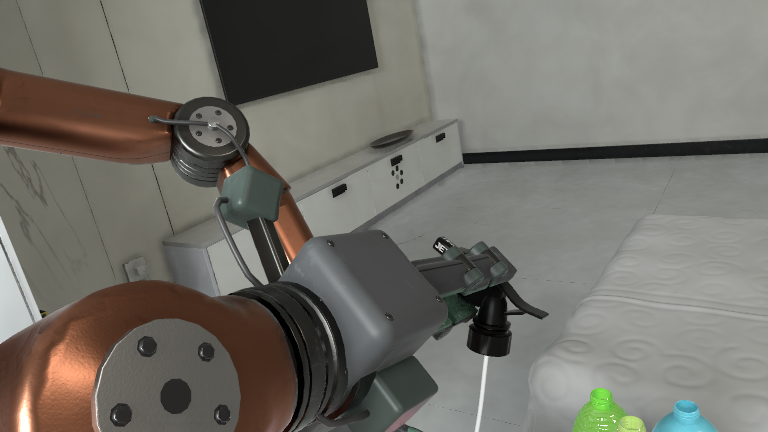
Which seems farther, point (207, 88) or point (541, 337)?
point (207, 88)

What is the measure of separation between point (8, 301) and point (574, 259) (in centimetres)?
188.7

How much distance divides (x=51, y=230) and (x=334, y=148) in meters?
1.589

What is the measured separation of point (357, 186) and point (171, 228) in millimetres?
1000

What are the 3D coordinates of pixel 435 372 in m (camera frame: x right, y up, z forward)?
(0.155, -0.470, 1.692)

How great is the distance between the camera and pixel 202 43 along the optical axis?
8.052ft

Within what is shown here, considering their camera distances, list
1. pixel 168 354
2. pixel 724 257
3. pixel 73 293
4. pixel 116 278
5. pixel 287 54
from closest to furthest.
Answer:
pixel 168 354
pixel 724 257
pixel 73 293
pixel 116 278
pixel 287 54

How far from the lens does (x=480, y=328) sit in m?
0.403

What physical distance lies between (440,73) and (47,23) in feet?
8.504

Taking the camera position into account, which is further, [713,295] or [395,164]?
[395,164]

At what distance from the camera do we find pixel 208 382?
174 mm

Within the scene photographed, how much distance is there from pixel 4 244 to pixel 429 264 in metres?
1.306

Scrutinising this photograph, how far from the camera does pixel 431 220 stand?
3.042 meters

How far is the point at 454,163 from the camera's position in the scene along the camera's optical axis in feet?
12.761

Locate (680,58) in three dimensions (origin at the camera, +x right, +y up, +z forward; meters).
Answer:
(1.660, 0.882, 3.158)

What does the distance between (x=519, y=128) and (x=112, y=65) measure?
8.420ft

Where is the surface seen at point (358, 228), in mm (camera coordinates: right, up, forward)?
(-138, -67, 3044)

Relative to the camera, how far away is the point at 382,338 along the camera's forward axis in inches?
8.92

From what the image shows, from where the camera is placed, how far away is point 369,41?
3.376 metres

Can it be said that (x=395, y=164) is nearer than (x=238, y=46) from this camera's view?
No

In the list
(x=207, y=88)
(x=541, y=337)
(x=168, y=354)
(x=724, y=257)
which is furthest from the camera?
(x=207, y=88)

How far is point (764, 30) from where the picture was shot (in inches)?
114.65

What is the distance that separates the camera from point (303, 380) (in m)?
0.220
